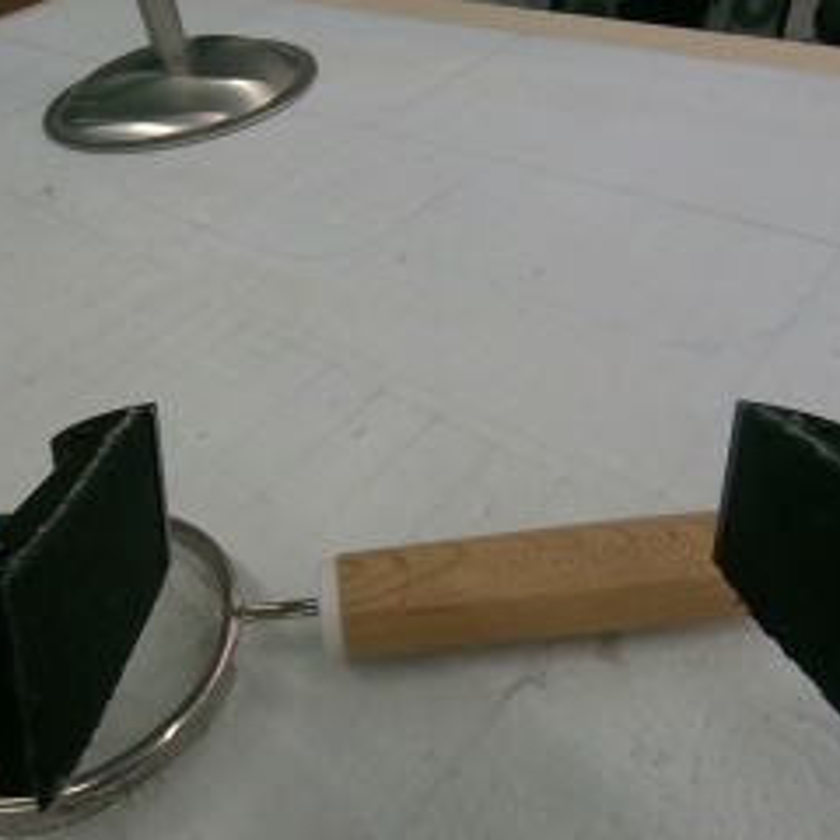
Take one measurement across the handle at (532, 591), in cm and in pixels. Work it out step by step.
True size ≈ 2.1 cm
Edges: (526, 534), (538, 641)
Size in the image = √((538 - 526)² + (641 - 534)²) = 108 px
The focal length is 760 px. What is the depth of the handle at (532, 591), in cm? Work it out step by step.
Depth = focal length · true size / size in the image = 760 · 2.1 / 108 = 14.8 cm
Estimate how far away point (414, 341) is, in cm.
22.8
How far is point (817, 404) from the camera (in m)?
0.188
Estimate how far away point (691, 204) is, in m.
0.261
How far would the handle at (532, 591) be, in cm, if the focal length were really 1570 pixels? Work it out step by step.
Depth = focal length · true size / size in the image = 1570 · 2.1 / 108 = 30.5 cm
